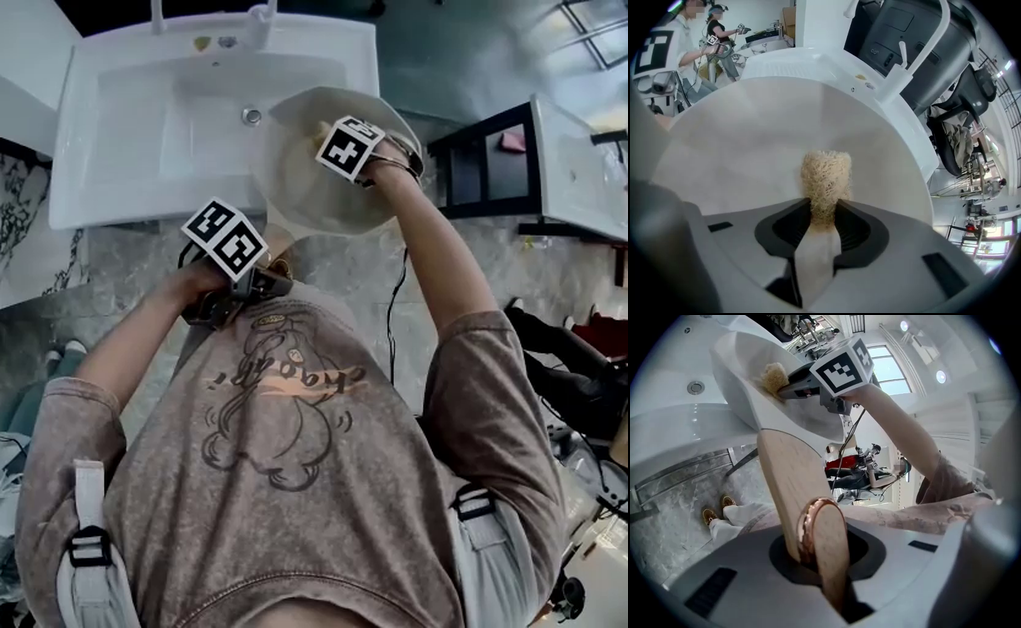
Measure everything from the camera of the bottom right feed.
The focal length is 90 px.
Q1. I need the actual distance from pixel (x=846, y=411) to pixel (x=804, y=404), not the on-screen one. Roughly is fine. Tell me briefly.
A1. Estimated: 0.14 m.

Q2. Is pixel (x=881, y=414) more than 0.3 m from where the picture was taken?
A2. no

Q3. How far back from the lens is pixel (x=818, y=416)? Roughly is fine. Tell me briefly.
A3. That's 0.25 m.

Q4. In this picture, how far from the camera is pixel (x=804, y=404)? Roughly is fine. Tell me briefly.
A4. It's roughly 0.24 m from the lens.

